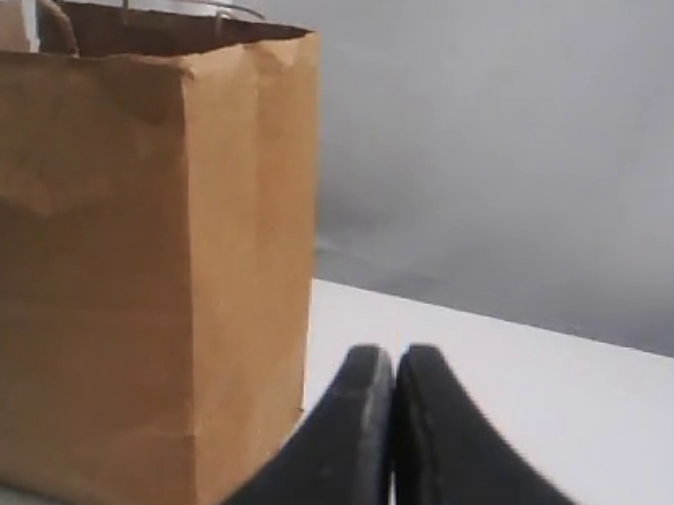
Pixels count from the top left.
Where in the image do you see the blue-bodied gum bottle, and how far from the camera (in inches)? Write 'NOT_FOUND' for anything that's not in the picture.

NOT_FOUND

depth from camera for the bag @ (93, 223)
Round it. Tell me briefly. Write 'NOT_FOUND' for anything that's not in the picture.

About 16 in.

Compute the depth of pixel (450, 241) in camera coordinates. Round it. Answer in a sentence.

I'd say 35 in.

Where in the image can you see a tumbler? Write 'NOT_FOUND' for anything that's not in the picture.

NOT_FOUND

